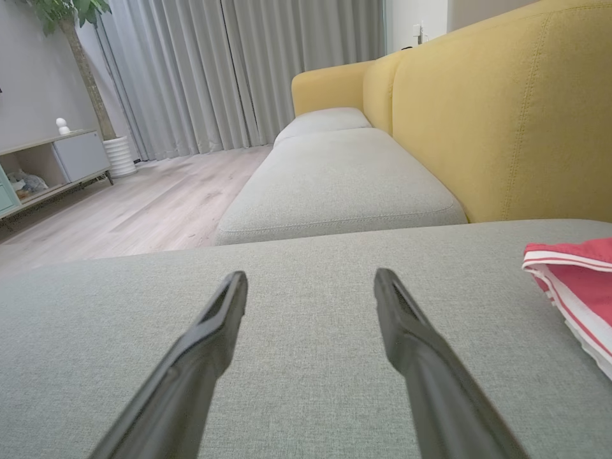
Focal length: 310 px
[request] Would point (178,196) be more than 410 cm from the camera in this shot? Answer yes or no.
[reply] No
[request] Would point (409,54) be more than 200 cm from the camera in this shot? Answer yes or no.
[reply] No
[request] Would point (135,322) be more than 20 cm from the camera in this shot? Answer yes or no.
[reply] Yes
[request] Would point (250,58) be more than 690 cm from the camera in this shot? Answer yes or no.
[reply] No
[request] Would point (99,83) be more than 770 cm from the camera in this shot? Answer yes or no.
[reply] No
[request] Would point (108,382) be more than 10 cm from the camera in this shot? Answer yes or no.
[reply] Yes
